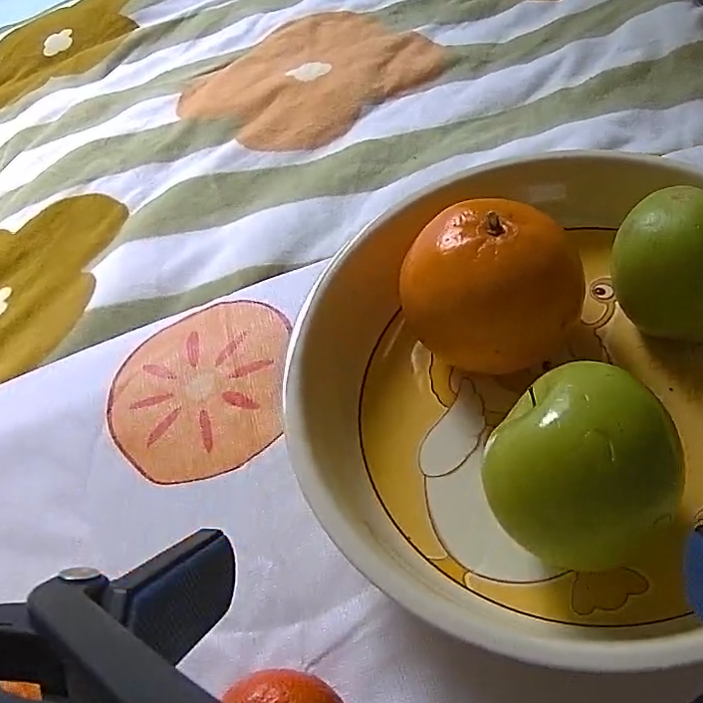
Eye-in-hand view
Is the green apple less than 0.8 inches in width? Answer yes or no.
No
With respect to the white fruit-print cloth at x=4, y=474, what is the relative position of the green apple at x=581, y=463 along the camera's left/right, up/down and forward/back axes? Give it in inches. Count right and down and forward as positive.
8.3, -0.8, -3.1
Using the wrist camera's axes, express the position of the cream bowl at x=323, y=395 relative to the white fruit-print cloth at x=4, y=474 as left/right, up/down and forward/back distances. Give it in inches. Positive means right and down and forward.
5.4, -1.3, -0.8
